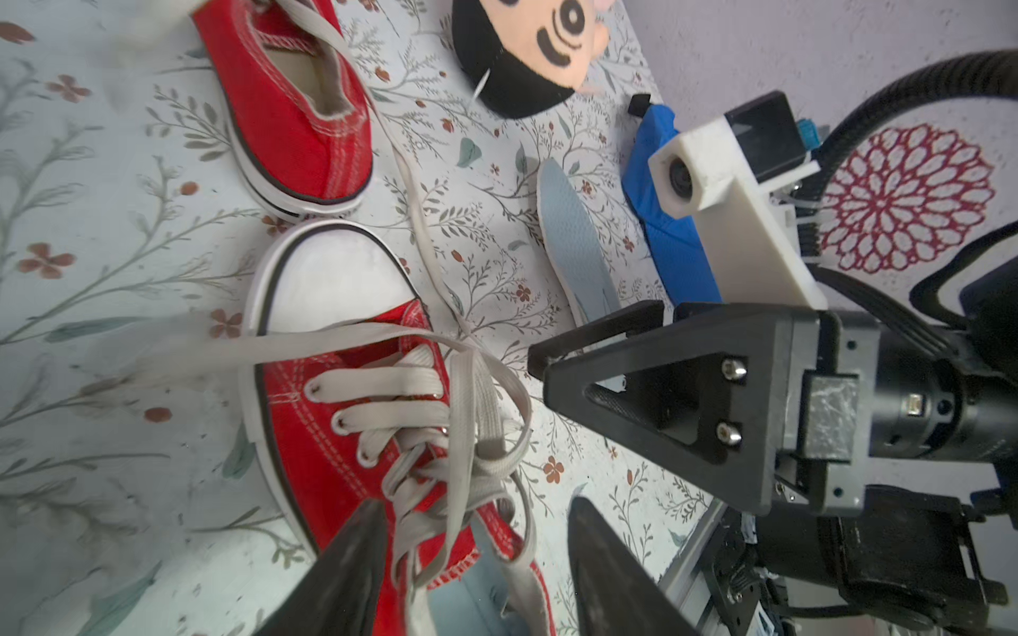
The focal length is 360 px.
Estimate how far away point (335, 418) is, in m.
0.141
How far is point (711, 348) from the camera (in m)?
0.123
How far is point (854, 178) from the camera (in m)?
0.488
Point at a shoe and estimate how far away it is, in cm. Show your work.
Pixel: (298, 124)
Opposite edges: (228, 122), (360, 81)
Span in the image = √((360 − 228)² + (122 − 81)²) = 138 px
Real span ≈ 6.2 cm
Depth = focal length × real span / span in the image = 360 × 6.2 / 138 = 16.2 cm
